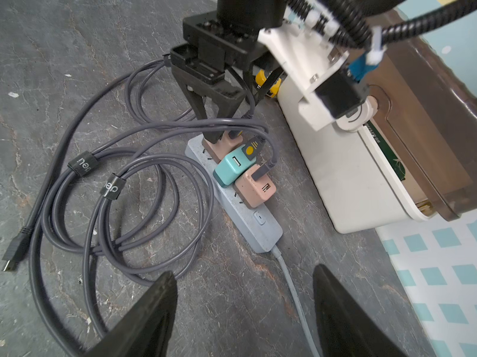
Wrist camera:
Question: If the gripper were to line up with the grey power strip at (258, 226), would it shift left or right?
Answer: Right

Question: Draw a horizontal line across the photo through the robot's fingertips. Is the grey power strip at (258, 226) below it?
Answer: No

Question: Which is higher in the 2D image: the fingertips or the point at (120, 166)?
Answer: The point at (120, 166)

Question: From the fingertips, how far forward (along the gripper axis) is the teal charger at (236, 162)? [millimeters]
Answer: Approximately 153 mm

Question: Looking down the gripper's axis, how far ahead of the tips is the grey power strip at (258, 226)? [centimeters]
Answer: Approximately 15 cm

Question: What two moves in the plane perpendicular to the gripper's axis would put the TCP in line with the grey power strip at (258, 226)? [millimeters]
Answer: Right: 21 mm / down: 89 mm

